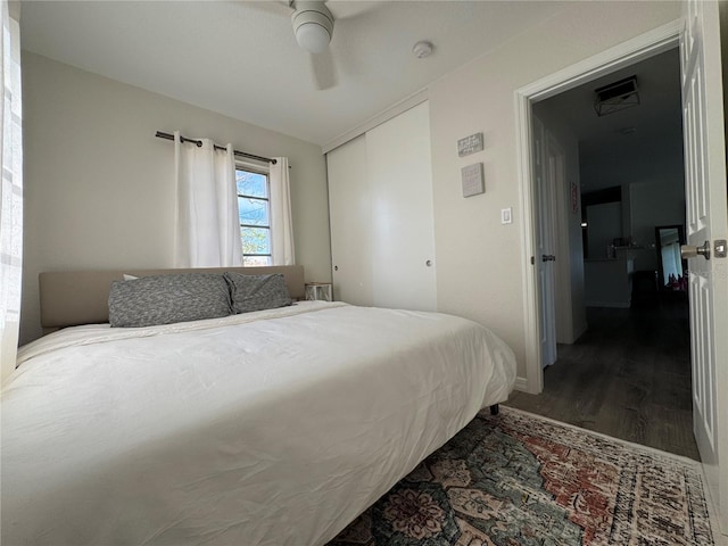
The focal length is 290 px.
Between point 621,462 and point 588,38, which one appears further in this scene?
point 588,38

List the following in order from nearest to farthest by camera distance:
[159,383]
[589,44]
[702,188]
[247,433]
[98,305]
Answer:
1. [247,433]
2. [159,383]
3. [702,188]
4. [589,44]
5. [98,305]

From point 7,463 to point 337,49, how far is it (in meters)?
2.57

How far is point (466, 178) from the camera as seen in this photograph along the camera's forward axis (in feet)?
7.68

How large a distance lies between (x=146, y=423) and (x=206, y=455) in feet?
0.51

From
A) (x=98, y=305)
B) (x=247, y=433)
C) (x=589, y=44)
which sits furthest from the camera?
(x=98, y=305)

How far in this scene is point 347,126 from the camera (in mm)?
3312

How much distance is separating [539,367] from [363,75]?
2.66 m

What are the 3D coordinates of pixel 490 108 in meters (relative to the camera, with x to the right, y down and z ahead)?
(0.97, -1.26, 2.23)

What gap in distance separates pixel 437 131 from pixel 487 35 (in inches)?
27.7

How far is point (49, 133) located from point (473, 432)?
3492mm

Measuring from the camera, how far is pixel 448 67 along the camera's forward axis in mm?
2387

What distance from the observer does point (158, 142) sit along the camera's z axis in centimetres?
258

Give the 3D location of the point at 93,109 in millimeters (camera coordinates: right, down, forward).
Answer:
(-2126, -1284, 2293)

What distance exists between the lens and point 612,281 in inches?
207

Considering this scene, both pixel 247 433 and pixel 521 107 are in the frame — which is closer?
pixel 247 433

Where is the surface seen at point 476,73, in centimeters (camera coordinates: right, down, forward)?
(88, -157, 230)

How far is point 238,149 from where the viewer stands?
3.04 meters

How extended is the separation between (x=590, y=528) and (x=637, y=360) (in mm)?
2287

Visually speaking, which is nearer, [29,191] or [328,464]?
[328,464]

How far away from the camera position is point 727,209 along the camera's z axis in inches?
36.6

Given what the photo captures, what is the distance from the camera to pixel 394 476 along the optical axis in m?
0.99

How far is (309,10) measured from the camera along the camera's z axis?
1642 mm
